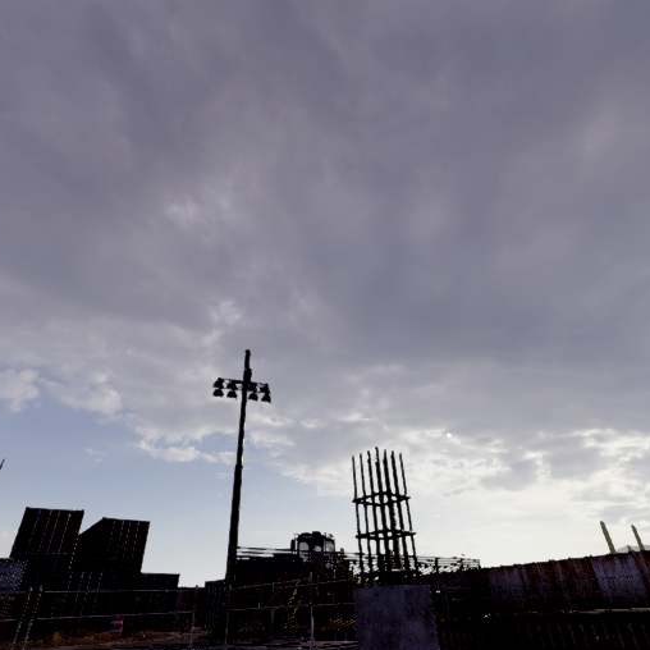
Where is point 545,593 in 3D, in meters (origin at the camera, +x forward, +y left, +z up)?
(21.82, -11.86, -14.54)

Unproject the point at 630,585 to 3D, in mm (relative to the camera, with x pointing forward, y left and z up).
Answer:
(19323, -14535, -12520)

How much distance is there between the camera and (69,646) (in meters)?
13.1

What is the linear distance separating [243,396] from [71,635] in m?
11.0

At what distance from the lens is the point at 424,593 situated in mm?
4441

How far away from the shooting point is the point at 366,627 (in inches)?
169

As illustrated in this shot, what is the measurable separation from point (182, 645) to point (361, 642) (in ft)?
31.2

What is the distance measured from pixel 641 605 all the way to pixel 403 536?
22.3 metres

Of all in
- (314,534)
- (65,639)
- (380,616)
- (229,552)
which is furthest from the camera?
(314,534)

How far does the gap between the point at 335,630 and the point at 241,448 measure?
7885 millimetres

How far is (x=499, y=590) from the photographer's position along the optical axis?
23.6 meters

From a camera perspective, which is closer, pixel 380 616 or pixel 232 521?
pixel 380 616

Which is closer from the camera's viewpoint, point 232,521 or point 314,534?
point 232,521

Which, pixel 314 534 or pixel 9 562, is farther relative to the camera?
pixel 314 534

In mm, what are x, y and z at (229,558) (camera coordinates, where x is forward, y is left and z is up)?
(14509, 3398, -8387)

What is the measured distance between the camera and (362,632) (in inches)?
169

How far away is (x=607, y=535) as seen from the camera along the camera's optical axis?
42.3 metres

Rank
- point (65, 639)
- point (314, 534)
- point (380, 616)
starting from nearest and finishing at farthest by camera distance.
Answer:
point (380, 616) → point (65, 639) → point (314, 534)

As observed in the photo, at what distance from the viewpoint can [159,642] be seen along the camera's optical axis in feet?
39.6

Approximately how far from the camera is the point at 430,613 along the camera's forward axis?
14.3 ft

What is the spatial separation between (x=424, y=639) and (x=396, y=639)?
384mm

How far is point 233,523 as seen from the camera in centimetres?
1584

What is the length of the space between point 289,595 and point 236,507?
3.77 m
